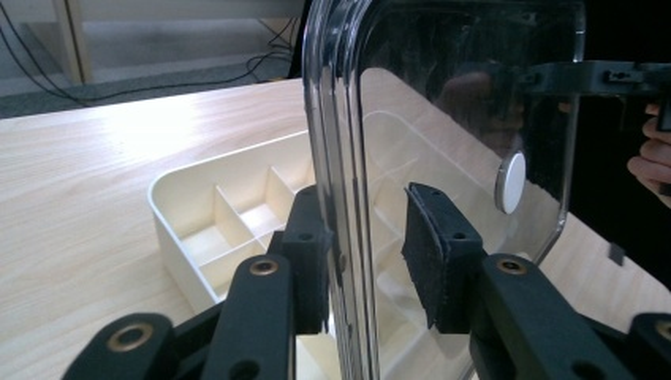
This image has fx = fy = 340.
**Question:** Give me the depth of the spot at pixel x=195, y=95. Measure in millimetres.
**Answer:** 442

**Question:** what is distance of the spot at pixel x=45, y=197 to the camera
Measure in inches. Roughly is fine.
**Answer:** 11

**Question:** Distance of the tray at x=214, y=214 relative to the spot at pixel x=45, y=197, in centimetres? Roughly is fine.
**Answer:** 14

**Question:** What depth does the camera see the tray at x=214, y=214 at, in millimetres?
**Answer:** 310

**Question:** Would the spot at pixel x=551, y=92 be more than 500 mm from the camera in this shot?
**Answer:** No.

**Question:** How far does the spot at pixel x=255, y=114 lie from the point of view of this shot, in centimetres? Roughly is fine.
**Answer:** 46

